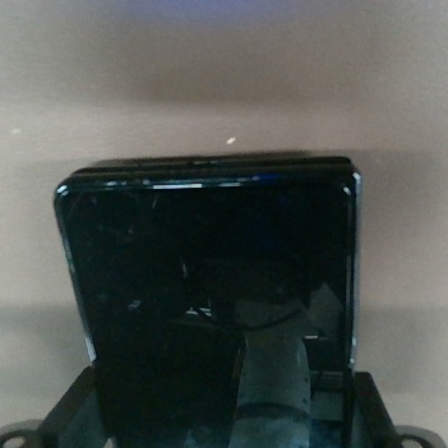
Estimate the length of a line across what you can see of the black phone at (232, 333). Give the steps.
True span ≈ 6.9 cm
Opposite edges: (86, 336), (353, 332)
Span in pixels = sqrt((353 - 86)^2 + (336 - 332)^2) = 267 px
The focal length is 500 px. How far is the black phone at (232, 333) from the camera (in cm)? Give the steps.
Distance = focal length * true span / span in pixels = 500 * 6.9 / 267 = 12.9 cm
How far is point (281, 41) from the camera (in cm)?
11.4
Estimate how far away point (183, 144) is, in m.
0.125
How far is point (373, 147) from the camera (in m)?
0.125
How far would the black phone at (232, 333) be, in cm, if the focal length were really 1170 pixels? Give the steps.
Distance = focal length * true span / span in pixels = 1170 * 6.9 / 267 = 30.2 cm
